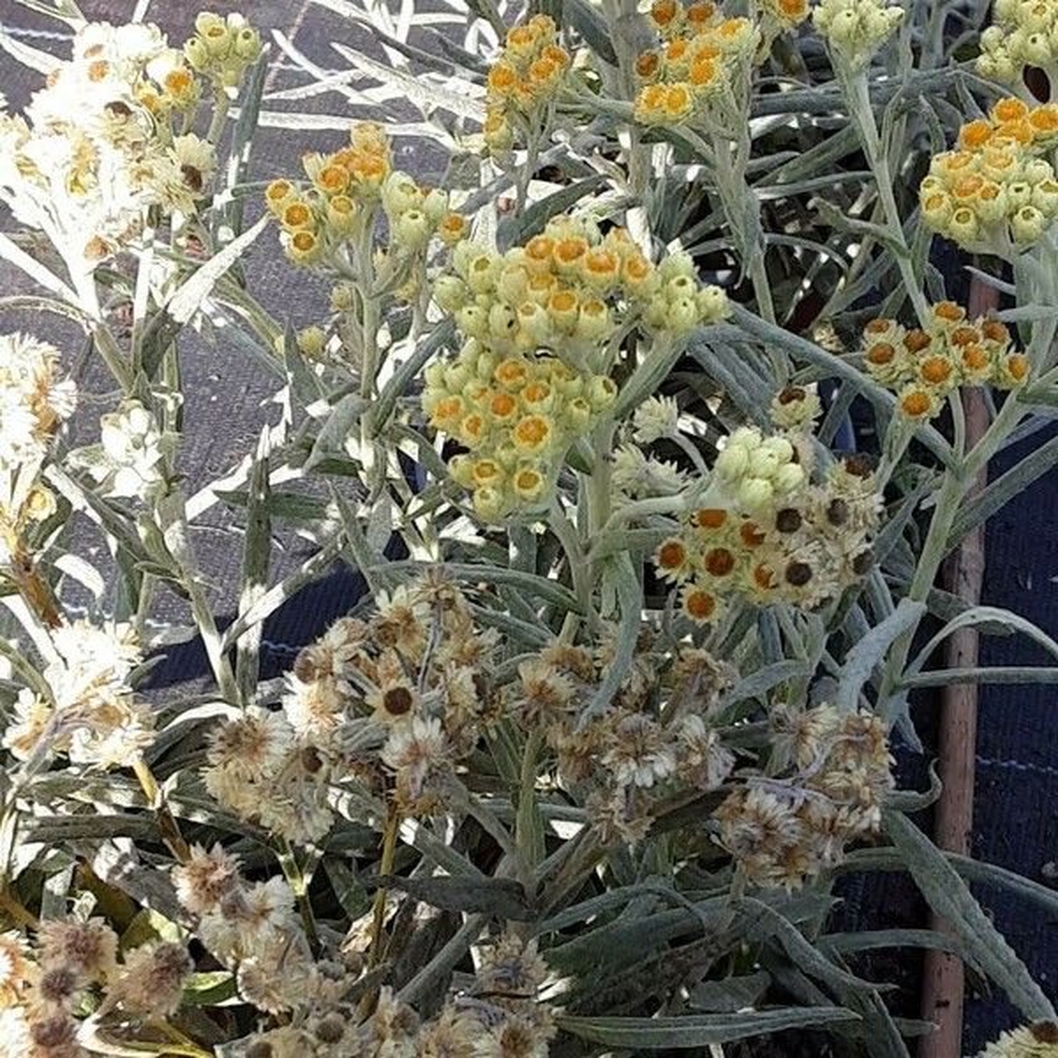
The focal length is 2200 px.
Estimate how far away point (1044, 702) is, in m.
0.78
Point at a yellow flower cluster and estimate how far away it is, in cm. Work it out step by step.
Location: (572, 291)
Edge pixels: (434, 291), (720, 291)
Size in pixels = 720 - 434 = 286 px
Physical size ≈ 6.0 cm
Distance = focal length · physical size / size in pixels = 2200 · 6.0 / 286 = 46.2 cm
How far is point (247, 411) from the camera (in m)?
0.86
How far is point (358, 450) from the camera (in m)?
0.60
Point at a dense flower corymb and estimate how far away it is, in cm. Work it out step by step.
Location: (940, 358)
Edge pixels: (864, 362), (1027, 357)
Size in pixels = √((1027 - 864)² + (362 - 357)²) = 163 px
Physical size ≈ 4.0 cm
Distance = focal length · physical size / size in pixels = 2200 · 4.0 / 163 = 54.0 cm
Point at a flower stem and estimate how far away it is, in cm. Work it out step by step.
Location: (383, 891)
Edge pixels: (367, 1002), (394, 806)
Size in pixels = √((394 - 367)² + (1002 - 806)²) = 198 px
Physical size ≈ 4.2 cm
Distance = focal length · physical size / size in pixels = 2200 · 4.2 / 198 = 46.7 cm
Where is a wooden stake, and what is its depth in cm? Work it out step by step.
Location: (956, 745)
Edge pixels: (940, 1057), (977, 279)
Size in pixels = √((977 - 940)² + (1057 - 279)²) = 779 px
Physical size ≈ 24.4 cm
Distance = focal length · physical size / size in pixels = 2200 · 24.4 / 779 = 68.9 cm
